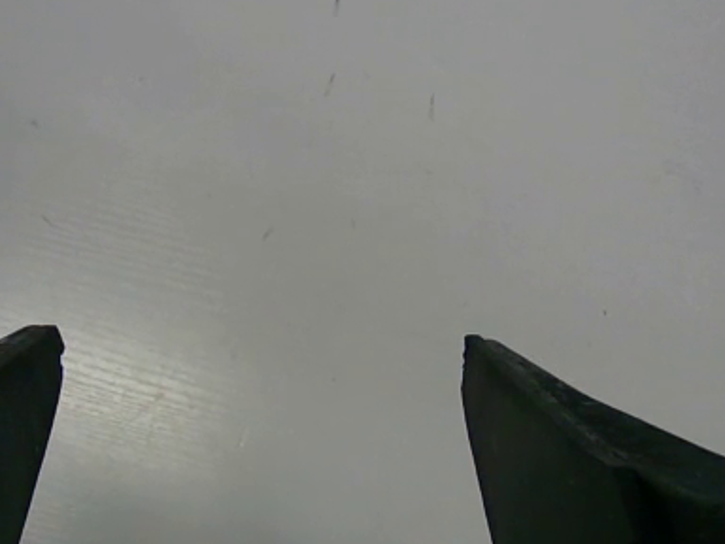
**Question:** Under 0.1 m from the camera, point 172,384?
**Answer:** no

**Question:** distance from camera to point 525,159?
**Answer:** 0.462 m

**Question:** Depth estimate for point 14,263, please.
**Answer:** 0.363 m

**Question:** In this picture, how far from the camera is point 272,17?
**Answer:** 0.439 m

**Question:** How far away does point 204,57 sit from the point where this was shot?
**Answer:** 0.420 m

